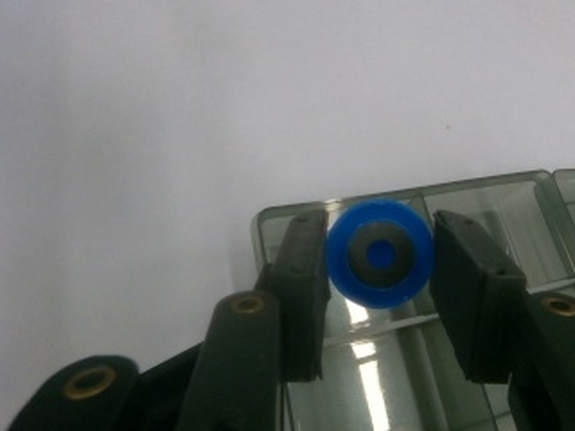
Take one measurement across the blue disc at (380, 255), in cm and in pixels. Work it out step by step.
Actual span ≈ 2.4 cm
Endpoints: (380, 200), (380, 307)
Span in pixels = 307 − 200 = 107 px
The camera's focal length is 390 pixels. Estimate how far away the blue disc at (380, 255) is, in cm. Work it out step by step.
Distance = focal length × actual span ÷ span in pixels = 390 × 2.4 ÷ 107 = 8.7 cm
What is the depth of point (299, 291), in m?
0.07
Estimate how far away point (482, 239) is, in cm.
8.1
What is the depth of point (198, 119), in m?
0.19
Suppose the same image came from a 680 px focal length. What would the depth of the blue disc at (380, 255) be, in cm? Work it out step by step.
Distance = focal length × actual span ÷ span in pixels = 680 × 2.4 ÷ 107 = 15.3 cm
